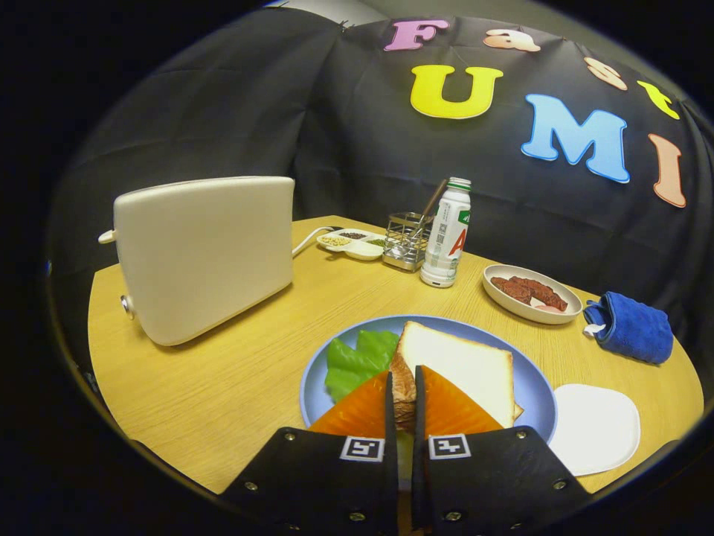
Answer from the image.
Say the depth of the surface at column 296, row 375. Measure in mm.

It's roughly 200 millimetres from the lens.

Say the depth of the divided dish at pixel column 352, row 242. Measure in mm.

It's roughly 496 millimetres from the lens.

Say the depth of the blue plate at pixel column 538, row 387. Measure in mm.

It's roughly 148 millimetres from the lens.

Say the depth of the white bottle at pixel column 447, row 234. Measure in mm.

It's roughly 355 millimetres from the lens.

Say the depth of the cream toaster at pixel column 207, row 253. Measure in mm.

It's roughly 201 millimetres from the lens.

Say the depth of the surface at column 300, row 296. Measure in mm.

It's roughly 331 millimetres from the lens.

